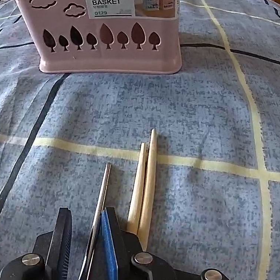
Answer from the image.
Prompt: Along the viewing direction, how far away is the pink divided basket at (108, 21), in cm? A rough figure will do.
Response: about 17 centimeters

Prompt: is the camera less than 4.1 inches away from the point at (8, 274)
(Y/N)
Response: Y

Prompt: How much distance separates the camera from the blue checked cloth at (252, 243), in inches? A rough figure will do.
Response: about 4 inches

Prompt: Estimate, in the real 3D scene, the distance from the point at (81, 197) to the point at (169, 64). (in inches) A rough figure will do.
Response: about 6 inches

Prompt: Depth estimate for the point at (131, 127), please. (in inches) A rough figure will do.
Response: about 6 inches

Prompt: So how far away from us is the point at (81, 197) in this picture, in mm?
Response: about 130 millimeters

